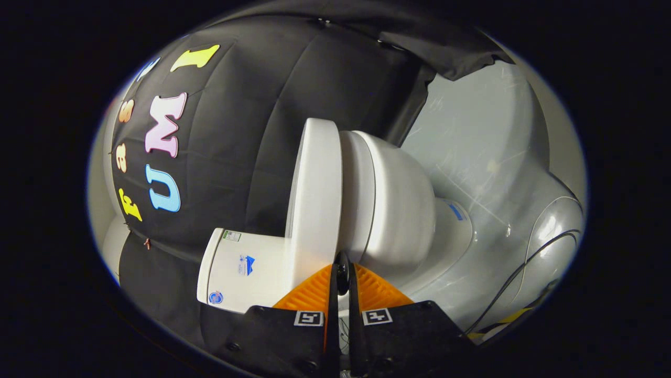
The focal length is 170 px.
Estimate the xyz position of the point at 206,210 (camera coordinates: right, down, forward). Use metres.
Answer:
(-0.717, 0.090, 0.722)

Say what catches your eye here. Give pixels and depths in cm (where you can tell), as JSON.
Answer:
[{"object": "thin black cable", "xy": [517, 272]}, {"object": "bowl", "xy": [403, 210]}, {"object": "tank", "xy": [241, 268], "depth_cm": 37.3}, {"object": "seat", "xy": [356, 194]}, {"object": "pale grey glossy floor", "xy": [487, 157]}]

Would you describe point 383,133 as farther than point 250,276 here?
Yes

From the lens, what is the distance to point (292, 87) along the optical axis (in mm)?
527

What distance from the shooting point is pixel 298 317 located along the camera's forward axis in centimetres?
6.2

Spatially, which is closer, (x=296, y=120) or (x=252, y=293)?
(x=252, y=293)

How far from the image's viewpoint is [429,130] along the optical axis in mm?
606

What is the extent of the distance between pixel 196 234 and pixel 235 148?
2.336ft

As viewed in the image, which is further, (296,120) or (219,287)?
(296,120)

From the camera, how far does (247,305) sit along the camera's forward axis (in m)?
0.281

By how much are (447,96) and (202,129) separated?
3.492ft

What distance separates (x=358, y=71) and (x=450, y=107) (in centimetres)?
41.6

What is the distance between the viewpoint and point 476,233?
38.1 centimetres

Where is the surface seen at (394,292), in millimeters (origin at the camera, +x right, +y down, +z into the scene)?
(35, 71, 90)

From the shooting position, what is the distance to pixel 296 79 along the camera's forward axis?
508 millimetres

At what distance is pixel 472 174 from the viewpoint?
425mm

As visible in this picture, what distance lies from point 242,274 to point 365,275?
40.3cm

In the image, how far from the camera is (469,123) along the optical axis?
0.424m
